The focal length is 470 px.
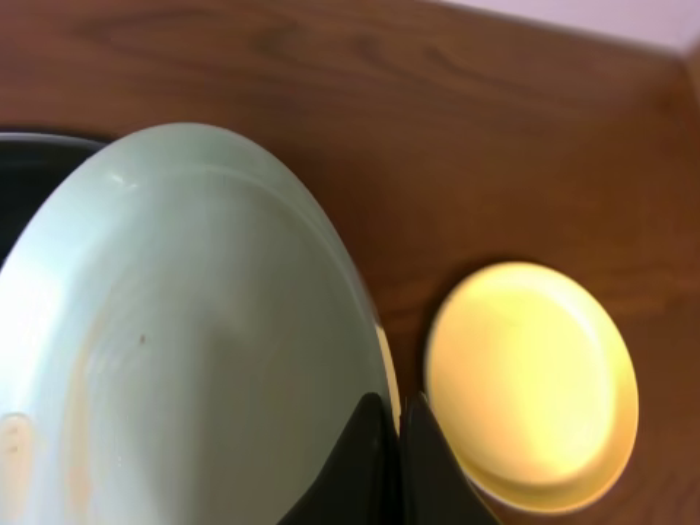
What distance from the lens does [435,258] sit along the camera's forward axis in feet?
1.292

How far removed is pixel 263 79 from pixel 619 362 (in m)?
0.391

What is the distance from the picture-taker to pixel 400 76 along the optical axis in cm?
45.2

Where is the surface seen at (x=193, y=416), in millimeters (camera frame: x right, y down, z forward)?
(-48, 48, 151)

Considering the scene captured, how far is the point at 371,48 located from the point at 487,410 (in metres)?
0.344

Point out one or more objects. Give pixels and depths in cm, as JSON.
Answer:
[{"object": "plate", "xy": [158, 336], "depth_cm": 15.8}]

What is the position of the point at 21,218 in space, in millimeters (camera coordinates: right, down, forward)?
(-208, -28, 315)

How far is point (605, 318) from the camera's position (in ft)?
1.311

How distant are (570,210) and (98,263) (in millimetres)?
427

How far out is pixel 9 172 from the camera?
32.0 cm

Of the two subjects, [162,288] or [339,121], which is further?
[339,121]

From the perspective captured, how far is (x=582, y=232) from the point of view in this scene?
17.78 inches

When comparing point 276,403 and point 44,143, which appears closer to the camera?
point 276,403

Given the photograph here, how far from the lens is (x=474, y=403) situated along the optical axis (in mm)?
355

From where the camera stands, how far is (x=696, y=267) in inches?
18.94

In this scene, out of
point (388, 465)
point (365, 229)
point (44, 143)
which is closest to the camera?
point (388, 465)

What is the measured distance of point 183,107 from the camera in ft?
1.238

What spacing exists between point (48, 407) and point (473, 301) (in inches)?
11.38
